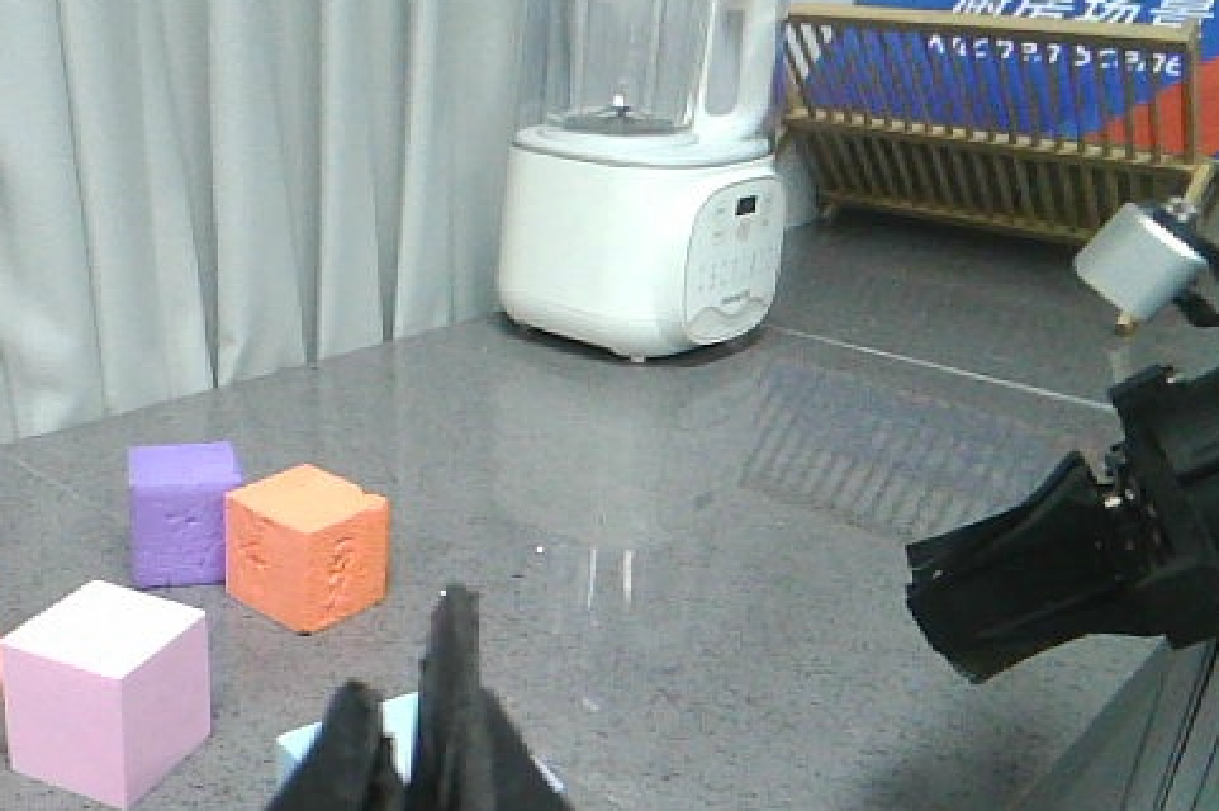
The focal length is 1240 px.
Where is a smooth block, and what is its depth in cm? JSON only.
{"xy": [107, 675], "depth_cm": 47.6}
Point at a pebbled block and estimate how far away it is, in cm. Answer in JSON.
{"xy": [310, 536], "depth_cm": 60.3}
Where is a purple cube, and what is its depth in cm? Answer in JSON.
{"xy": [176, 480], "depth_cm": 64.8}
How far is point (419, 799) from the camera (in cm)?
11.7
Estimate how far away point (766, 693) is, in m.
0.593
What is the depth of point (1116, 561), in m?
0.392
